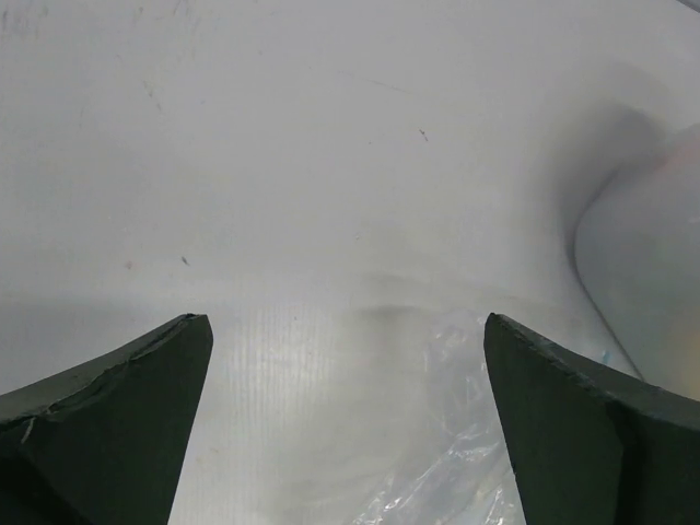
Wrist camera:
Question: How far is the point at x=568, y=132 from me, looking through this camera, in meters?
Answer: 0.513

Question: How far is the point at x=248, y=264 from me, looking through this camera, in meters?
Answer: 0.345

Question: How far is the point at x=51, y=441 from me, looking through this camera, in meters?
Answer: 0.072

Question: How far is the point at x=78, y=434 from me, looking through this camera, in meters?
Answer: 0.079

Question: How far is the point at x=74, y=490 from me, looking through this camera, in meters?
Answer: 0.078

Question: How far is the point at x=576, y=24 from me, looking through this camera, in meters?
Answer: 0.550

